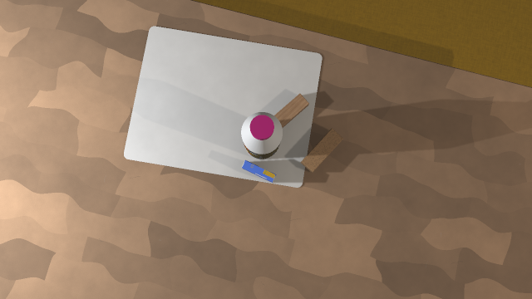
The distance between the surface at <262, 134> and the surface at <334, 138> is 17.3 centimetres.
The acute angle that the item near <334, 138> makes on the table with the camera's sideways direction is 47 degrees.
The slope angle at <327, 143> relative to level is 0 degrees.
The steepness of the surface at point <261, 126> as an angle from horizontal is 0 degrees.
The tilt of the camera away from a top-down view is 6 degrees.
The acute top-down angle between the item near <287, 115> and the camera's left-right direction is 41 degrees.
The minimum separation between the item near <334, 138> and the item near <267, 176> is 4.4 centimetres.
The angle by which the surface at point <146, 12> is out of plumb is 90 degrees.
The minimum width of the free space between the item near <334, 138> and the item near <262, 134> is 4.1 centimetres.
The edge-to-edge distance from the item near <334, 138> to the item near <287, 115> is 5.2 centimetres.
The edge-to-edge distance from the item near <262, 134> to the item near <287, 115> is 0.5 centimetres.
